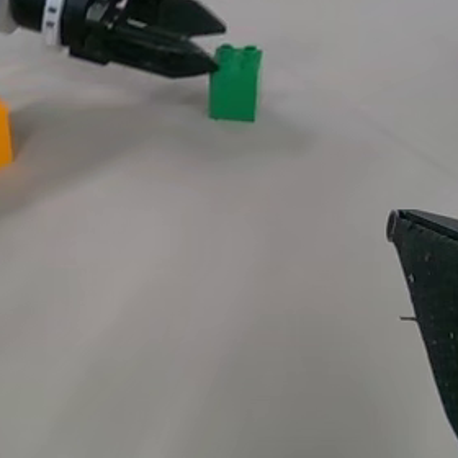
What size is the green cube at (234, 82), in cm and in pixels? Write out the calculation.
True size ≈ 4.8 cm
Edge pixels: (231, 120), (237, 47)
Size in the image = √((237 - 231)² + (120 - 47)²) = 73 px
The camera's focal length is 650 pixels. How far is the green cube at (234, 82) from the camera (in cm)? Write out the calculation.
Distance from the camera = focal length × true size / size in the image = 650 × 4.8 / 73 = 42.7 cm
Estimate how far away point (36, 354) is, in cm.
24.7
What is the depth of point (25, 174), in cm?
36.8
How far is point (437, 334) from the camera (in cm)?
8.9
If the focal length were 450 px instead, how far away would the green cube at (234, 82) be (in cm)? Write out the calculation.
Distance from the camera = focal length × true size / size in the image = 450 × 4.8 / 73 = 29.6 cm
